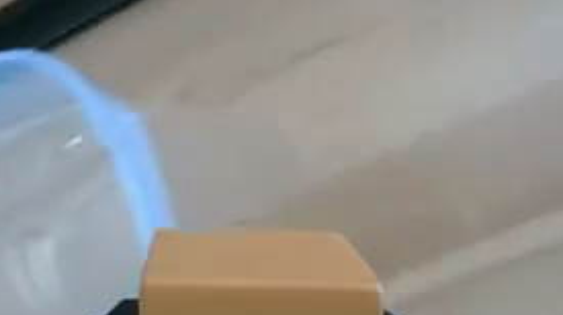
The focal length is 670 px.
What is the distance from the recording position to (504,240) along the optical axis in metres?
0.280

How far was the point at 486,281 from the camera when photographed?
281 mm

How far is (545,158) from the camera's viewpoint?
10.97 inches

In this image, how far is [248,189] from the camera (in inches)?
11.28

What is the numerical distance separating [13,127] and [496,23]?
20.8cm

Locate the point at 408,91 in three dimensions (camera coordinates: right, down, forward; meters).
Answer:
(0.050, -0.026, 0.282)

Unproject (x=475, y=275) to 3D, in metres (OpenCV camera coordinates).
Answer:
(0.078, 0.049, 0.281)

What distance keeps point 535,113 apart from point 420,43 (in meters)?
0.052

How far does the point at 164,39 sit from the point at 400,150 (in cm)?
10.9

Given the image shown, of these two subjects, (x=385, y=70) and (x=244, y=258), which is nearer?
(x=244, y=258)

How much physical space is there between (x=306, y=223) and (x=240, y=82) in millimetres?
66

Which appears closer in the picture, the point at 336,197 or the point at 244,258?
the point at 244,258

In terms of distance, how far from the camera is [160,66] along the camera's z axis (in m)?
0.288

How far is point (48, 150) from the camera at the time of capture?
292 mm

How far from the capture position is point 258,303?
8.2 centimetres

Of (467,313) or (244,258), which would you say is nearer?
(244,258)

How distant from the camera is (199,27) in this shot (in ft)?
0.940

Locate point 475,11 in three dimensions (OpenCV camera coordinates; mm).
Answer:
(74, -56, 279)

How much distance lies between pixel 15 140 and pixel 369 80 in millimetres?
158

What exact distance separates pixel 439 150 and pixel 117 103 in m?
0.136

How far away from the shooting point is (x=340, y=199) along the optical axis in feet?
0.933
